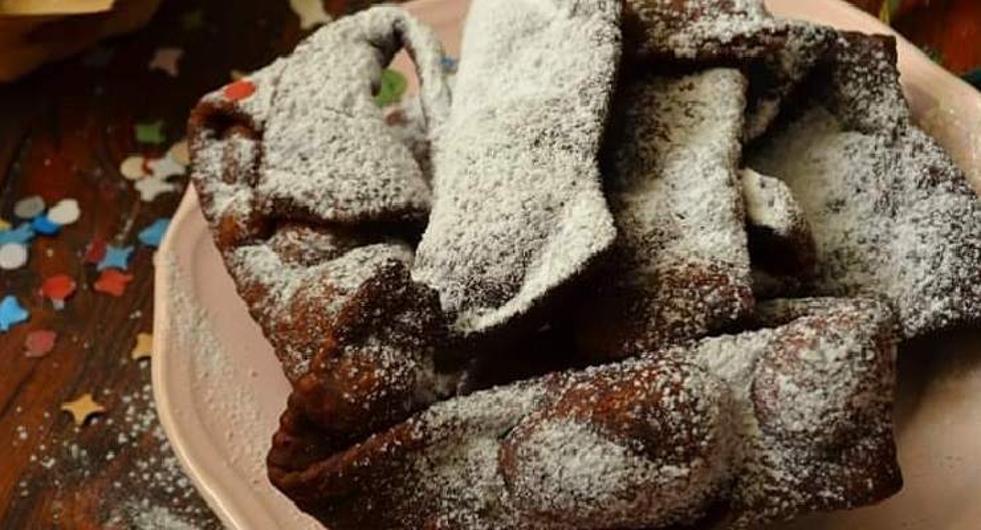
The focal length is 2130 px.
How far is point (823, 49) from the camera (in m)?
0.46
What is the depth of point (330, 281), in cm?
42.7
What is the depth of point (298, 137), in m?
0.47
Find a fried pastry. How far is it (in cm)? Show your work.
Position in the image: (329, 219)
Edge pixels: (305, 44), (361, 437)
Apparent span = sqrt((361 - 305)^2 + (437 - 44)^2) = 397 px
True span: about 8.5 cm
Depth = focal length * true span / apparent span = 2130 * 8.5 / 397 = 45.6 cm
